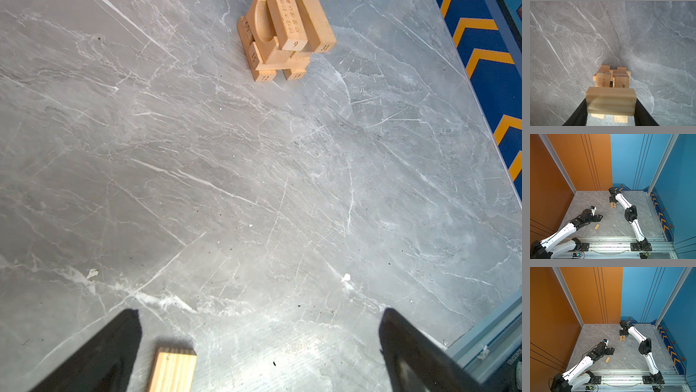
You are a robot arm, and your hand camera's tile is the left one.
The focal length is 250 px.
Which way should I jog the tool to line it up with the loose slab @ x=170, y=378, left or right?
left
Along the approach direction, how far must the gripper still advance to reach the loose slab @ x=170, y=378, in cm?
4.2
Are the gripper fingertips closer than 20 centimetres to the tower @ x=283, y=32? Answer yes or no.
No
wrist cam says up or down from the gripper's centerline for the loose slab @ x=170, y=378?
down
